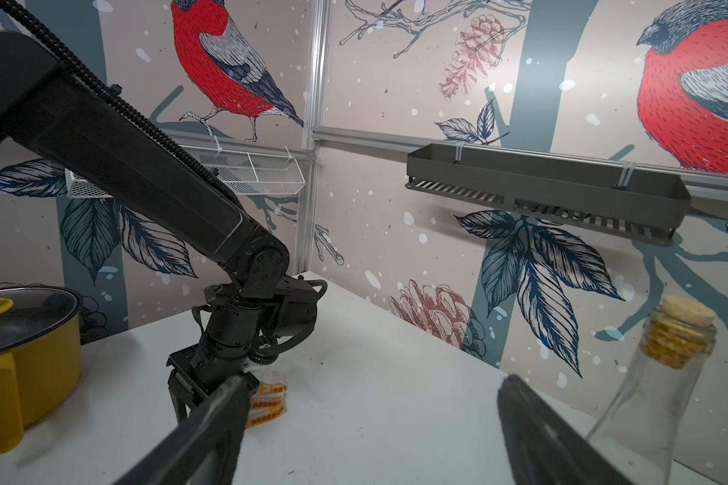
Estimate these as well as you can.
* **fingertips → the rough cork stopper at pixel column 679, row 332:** 186 mm.
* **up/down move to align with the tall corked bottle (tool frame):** Down by 100 mm.
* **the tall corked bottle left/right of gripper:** Right.
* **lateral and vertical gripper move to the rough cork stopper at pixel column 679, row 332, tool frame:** Right by 173 mm; down by 36 mm.
